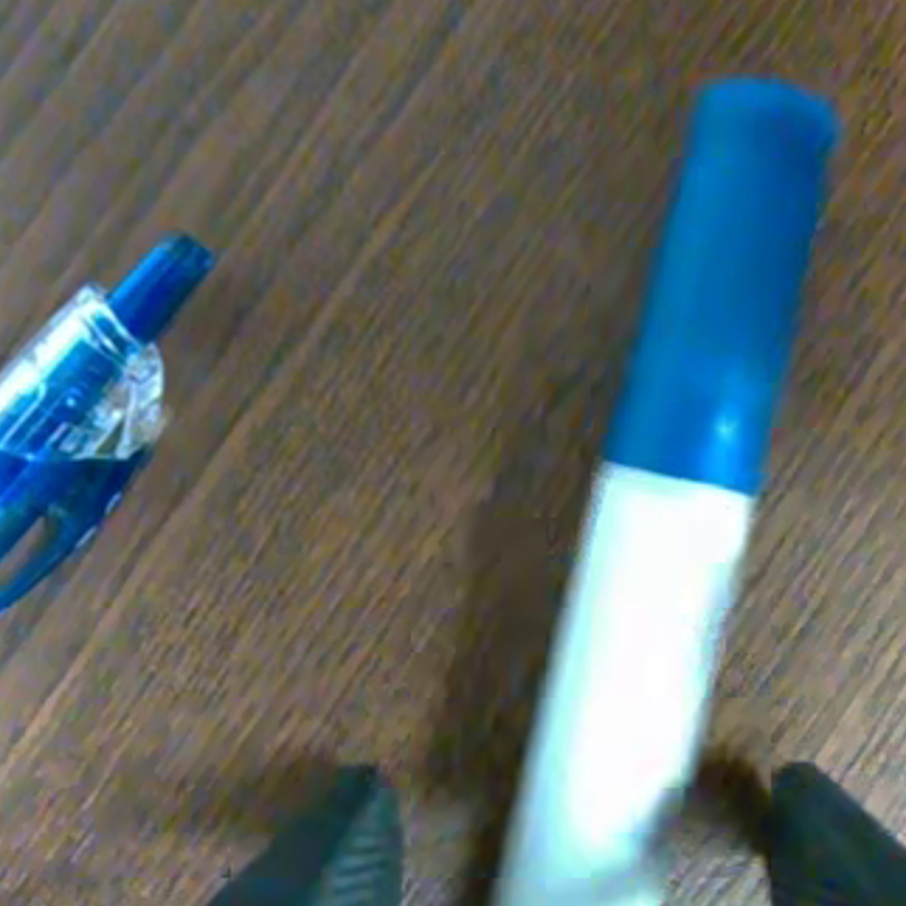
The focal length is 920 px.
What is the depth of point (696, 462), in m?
0.086
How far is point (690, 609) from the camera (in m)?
0.088
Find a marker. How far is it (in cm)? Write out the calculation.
Pixel: (648, 597)
Edges: (586, 525), (742, 563)
Apparent size = √((742 − 586)² + (563 − 525)²) = 161 px
Actual size ≈ 1.6 cm
Depth = focal length × actual size / apparent size = 920 × 1.6 / 161 = 9.1 cm
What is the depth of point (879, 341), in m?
0.100
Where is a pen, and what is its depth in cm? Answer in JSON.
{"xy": [1, 513], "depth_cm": 9.3}
